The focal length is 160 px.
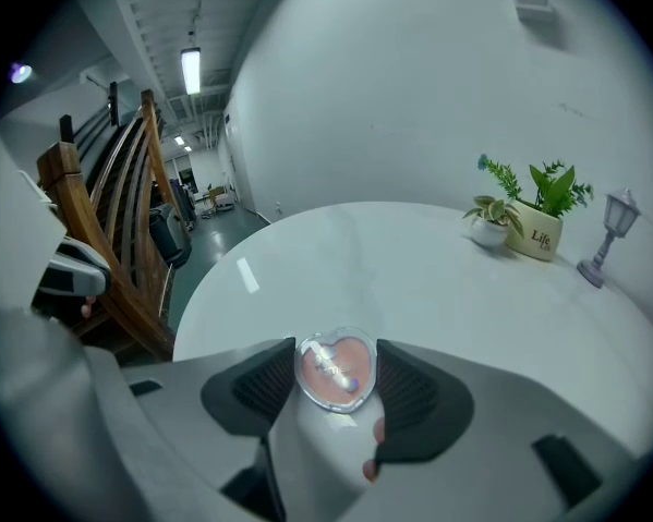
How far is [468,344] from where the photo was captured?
0.316ft

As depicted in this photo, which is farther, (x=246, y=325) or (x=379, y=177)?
(x=379, y=177)

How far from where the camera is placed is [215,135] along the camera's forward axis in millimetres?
3368

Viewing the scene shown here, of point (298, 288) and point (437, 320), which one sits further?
point (298, 288)

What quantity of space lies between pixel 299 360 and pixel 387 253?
168 mm

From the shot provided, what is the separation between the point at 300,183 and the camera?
3.548ft

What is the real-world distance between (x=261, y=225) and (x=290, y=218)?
2359 mm

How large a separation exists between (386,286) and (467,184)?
422 mm

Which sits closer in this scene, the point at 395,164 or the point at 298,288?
the point at 298,288

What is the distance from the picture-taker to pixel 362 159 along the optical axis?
1.932ft

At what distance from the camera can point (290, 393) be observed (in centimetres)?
9.0

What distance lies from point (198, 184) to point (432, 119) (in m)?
5.292

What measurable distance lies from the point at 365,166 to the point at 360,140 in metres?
0.109

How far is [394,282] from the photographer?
0.165m

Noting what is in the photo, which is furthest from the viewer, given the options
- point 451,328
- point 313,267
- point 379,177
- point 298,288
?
point 379,177

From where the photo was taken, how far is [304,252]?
0.229 metres

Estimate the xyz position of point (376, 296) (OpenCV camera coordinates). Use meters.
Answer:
(0.048, 0.035, 0.152)

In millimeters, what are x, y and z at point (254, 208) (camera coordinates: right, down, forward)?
(-1284, -925, 2757)

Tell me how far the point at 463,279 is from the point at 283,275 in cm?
21.1

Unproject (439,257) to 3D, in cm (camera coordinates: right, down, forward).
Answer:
(15.1, -0.4, 19.2)

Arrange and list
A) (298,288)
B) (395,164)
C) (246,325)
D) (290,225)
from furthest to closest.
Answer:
1. (395,164)
2. (290,225)
3. (298,288)
4. (246,325)

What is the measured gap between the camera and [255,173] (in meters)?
1.890

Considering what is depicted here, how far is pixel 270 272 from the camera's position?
0.647 ft
